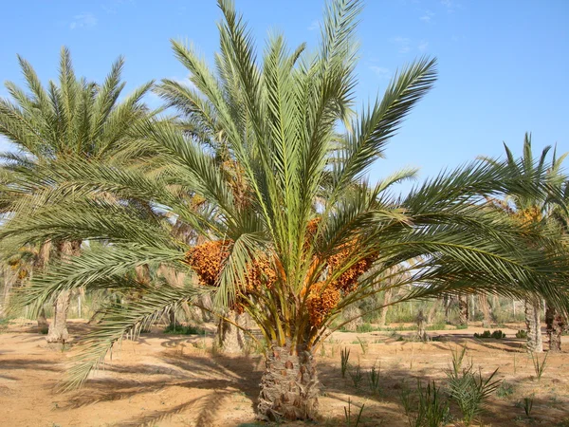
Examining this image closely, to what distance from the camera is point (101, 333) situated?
570 centimetres

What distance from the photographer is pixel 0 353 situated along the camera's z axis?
559 inches

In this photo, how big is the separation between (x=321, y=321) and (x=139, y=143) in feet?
12.6

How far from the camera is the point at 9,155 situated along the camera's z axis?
14555 mm

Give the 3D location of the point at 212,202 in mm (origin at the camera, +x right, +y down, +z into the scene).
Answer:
(-976, -149, 6930)

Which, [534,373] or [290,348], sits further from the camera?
[534,373]

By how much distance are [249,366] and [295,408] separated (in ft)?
19.9

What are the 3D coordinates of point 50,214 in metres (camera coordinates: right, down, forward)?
(-3.01, 0.02, 6.55)

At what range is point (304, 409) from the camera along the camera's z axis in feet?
21.8

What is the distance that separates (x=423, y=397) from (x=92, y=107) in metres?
10.7

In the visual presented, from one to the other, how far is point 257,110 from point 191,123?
8246mm

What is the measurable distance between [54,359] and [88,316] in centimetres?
2596

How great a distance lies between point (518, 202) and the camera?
46.1 feet

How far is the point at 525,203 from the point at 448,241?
8901 mm

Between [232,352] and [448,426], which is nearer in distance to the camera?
[448,426]

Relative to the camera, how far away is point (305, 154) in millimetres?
6031

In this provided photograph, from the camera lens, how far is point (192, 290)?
6.52 meters

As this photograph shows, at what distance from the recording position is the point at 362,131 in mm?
5848

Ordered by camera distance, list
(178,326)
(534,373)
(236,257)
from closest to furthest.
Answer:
1. (236,257)
2. (534,373)
3. (178,326)

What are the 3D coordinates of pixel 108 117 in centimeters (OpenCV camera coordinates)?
(-463, -253, 1338)

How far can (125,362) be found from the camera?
41.8 ft

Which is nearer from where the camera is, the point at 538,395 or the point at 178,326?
the point at 538,395

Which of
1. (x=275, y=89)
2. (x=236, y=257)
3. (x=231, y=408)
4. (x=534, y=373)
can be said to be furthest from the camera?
(x=534, y=373)
